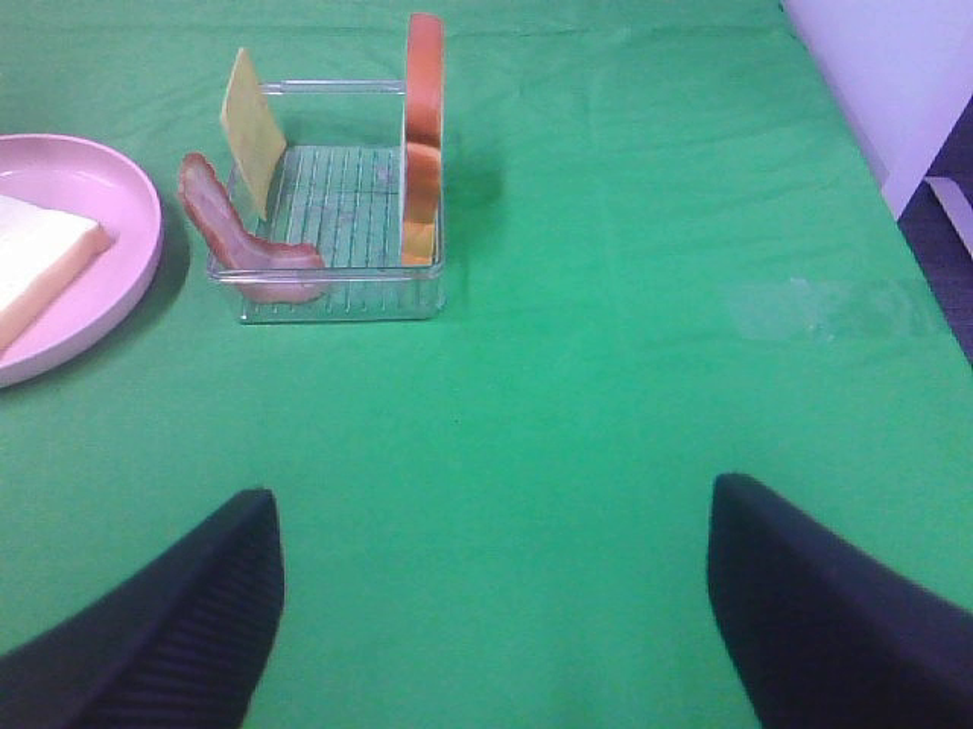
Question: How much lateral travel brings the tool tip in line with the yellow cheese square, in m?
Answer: left 0.144

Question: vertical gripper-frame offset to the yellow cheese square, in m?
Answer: up 0.016

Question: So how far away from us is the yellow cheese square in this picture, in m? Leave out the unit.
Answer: 0.505

